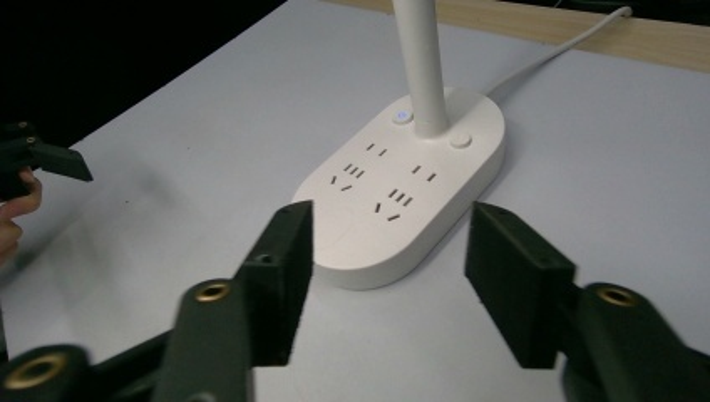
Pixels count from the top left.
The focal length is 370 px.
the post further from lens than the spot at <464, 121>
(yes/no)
No
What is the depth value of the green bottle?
I can't find the green bottle in this picture.
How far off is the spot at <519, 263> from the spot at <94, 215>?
Roughly 16.3 inches
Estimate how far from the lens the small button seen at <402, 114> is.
Roughly 11.0 inches
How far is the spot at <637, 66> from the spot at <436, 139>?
Roughly 7.3 inches
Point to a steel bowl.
There isn't a steel bowl in this view.
